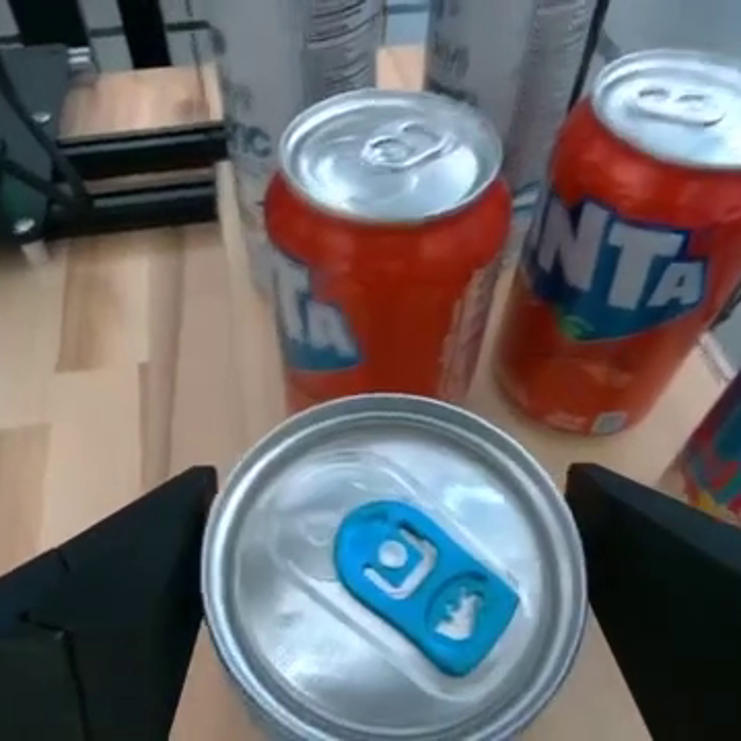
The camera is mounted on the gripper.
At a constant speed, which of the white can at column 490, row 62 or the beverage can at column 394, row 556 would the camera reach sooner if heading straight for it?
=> the beverage can
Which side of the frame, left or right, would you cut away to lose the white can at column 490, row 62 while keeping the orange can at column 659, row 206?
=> left
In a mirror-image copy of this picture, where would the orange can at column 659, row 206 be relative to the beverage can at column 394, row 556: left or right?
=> left
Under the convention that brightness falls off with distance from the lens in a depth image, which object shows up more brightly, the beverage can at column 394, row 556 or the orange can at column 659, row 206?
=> the beverage can
